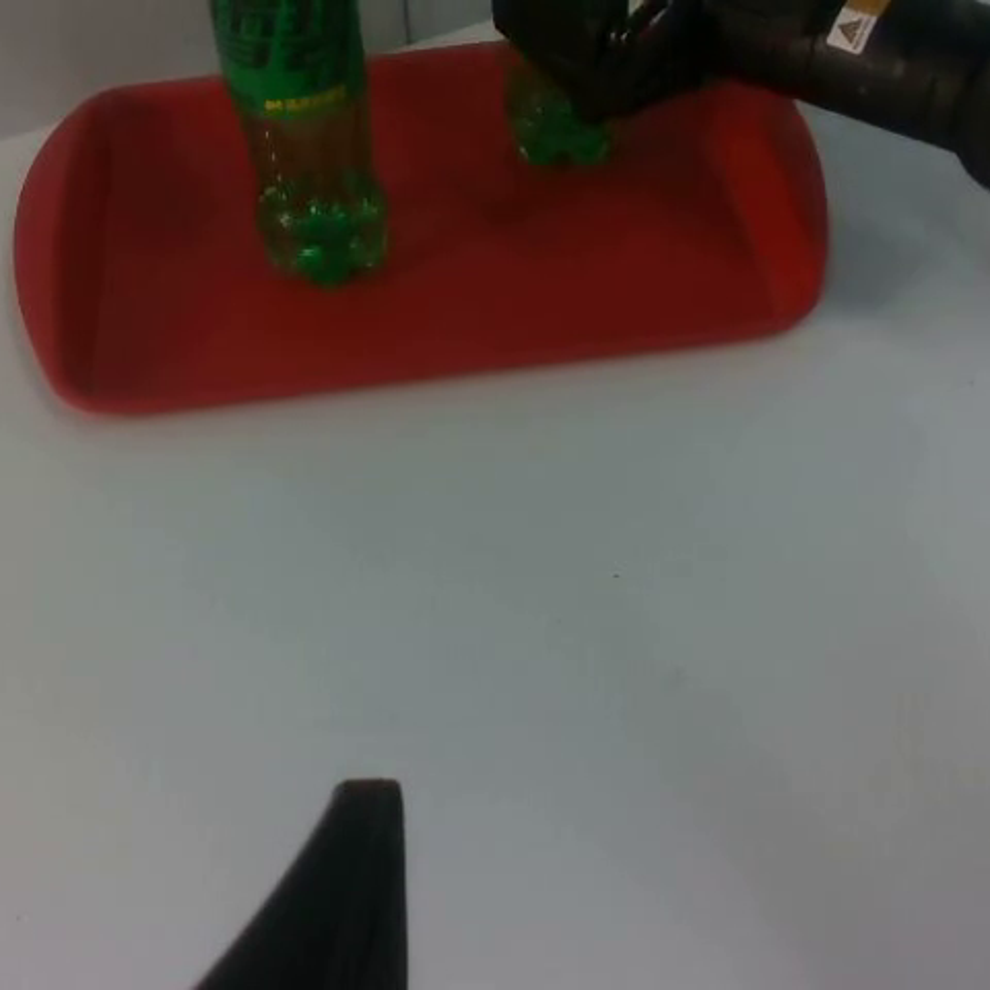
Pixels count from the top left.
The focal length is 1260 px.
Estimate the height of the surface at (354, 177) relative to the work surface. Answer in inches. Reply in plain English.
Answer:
Relative to the work surface, the height of the surface at (354, 177) is 2.1 inches.
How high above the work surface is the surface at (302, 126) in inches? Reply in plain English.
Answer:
Measured up from the work surface, the surface at (302, 126) is at 3.6 inches.
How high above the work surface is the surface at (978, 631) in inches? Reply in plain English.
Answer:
Measured up from the work surface, the surface at (978, 631) is at 0.0 inches.
